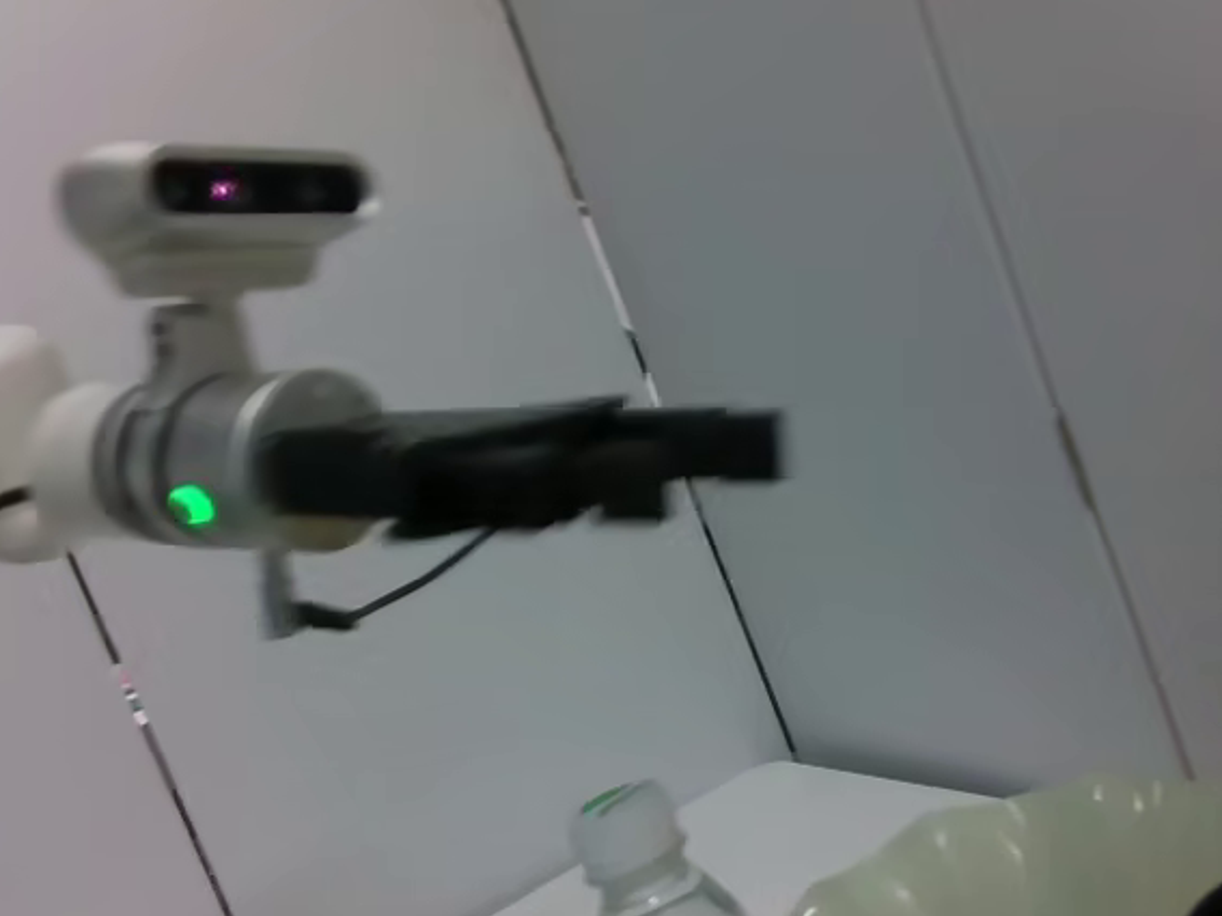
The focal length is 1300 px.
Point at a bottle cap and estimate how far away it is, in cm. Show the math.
Pixel: (626, 828)
Endpoints: (574, 851), (673, 808)
Apparent span = √((673 - 574)² + (851 - 808)²) = 108 px
Real span ≈ 3.2 cm
Distance = focal length · real span / apparent span = 1300 · 3.2 / 108 = 38.5 cm
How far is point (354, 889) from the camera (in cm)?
86.9
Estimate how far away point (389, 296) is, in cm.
89.6
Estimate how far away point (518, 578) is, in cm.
92.0
